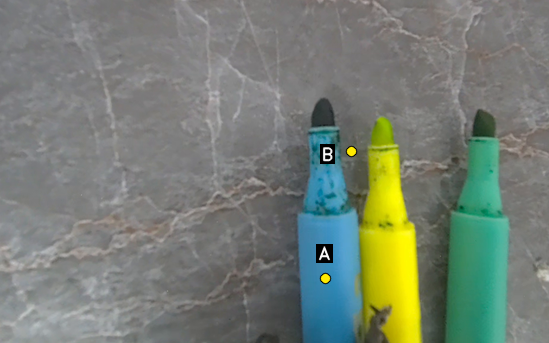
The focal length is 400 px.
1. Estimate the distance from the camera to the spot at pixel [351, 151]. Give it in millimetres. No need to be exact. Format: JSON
{"answer_mm": 108}
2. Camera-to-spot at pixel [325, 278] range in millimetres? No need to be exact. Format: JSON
{"answer_mm": 94}
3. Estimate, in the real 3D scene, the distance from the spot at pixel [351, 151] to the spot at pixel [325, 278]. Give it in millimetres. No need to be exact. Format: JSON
{"answer_mm": 32}
